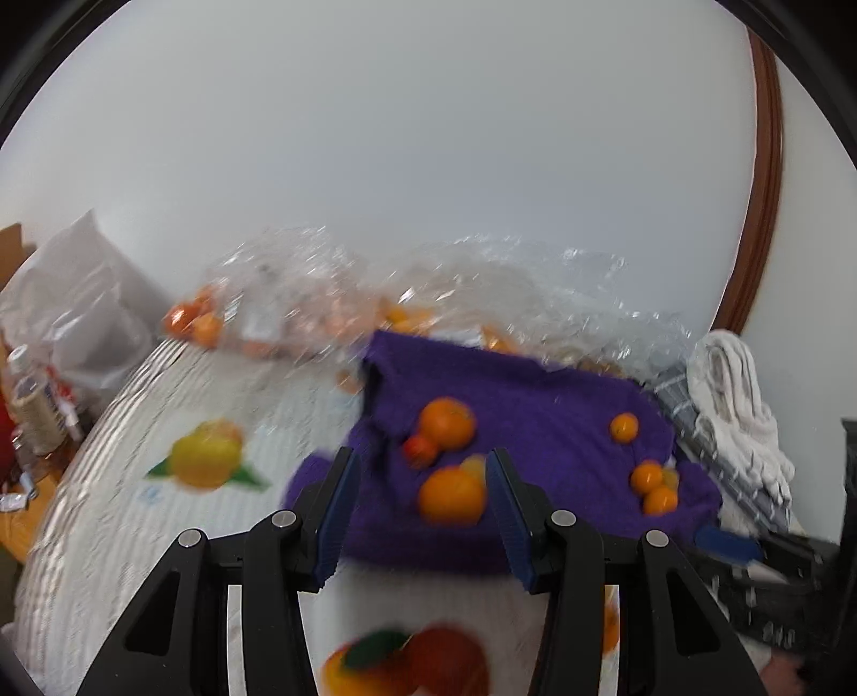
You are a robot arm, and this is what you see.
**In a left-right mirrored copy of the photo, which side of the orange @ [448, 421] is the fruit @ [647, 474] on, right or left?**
left

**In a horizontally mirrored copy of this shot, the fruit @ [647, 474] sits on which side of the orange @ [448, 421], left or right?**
left

